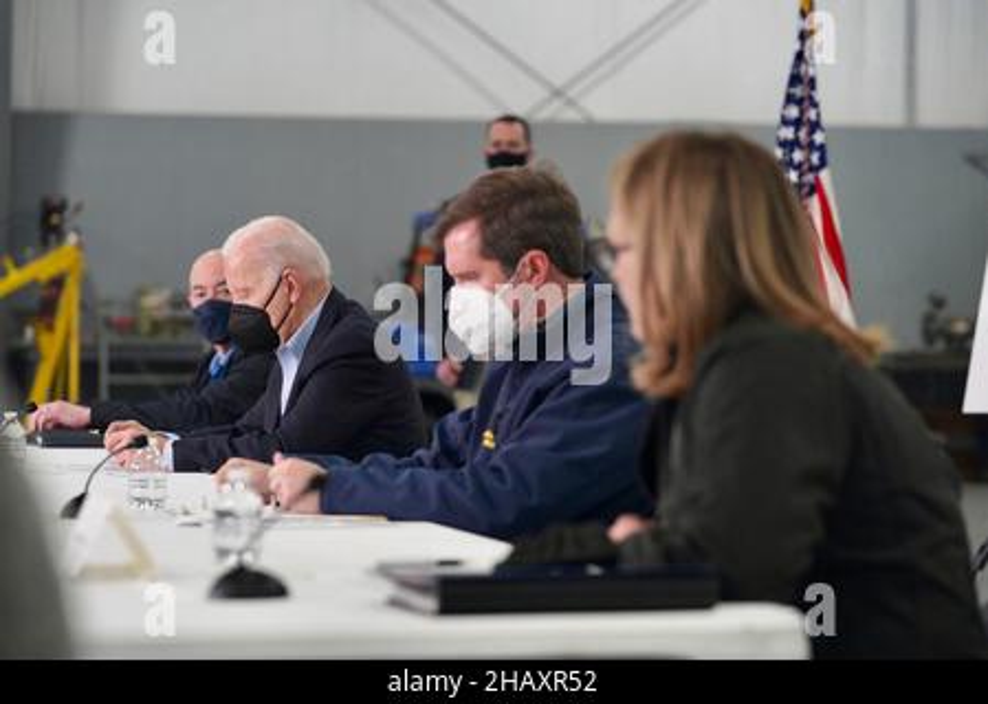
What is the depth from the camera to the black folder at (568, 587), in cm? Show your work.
Opposite edges: (395, 587), (716, 587)
Real span across the view ≈ 31.7 cm
Apparent span = 716 - 395 = 321 px
Focal length ≈ 3200 px
Depth = focal length × real span / apparent span = 3200 × 31.7 / 321 = 316.0 cm
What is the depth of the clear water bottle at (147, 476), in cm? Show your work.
Opposite edges: (152, 440), (156, 510)
Real span across the view ≈ 12.8 cm
Apparent span = √((156 - 152)² + (510 - 440)²) = 70 px
Depth = focal length × real span / apparent span = 3200 × 12.8 / 70 = 585.1 cm
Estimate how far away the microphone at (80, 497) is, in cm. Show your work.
Opposite edges: (142, 434), (60, 518)
Real span across the view ≈ 18.9 cm
Apparent span = √((142 - 60)² + (518 - 434)²) = 117 px
Depth = focal length × real span / apparent span = 3200 × 18.9 / 117 = 516.9 cm
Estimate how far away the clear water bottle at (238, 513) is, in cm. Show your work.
Opposite edges: (233, 473), (233, 563)
Real span across the view ≈ 9.9 cm
Apparent span = 563 - 473 = 90 px
Depth = focal length × real span / apparent span = 3200 × 9.9 / 90 = 352.0 cm
